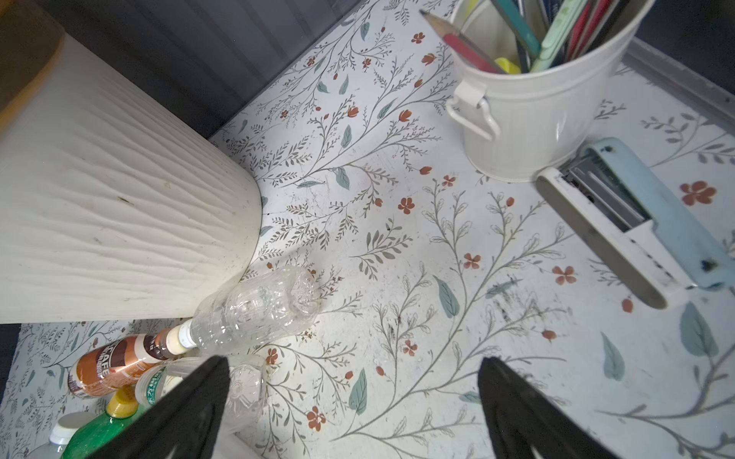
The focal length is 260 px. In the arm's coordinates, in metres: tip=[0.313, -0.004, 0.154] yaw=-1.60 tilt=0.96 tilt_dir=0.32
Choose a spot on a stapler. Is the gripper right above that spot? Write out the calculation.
Stapler: at (636, 215)
Where the gripper would land: (427, 355)
Error right in the picture ≈ 0.145 m
Error up in the picture ≈ 0.077 m
Picture right, in the arm's axes = (cos(yaw), sin(yaw)) = (cos(-1.60), sin(-1.60)) = (-0.029, -1.000)
Picture up, in the arm's axes = (-sin(yaw), cos(yaw)) = (1.000, -0.029)
Move = error right × picture right + error up × picture up = 0.145 × (-0.029, -1.000) + 0.077 × (1.000, -0.029) = (0.073, -0.147) m
New position = tip + move = (0.313, -0.004) + (0.073, -0.147) = (0.386, -0.151) m
Distance to move = √(0.073² + (-0.147)²) = 0.164 m
Lined up (within 0.02 m)? 0.164 ≥ 0.02, so no
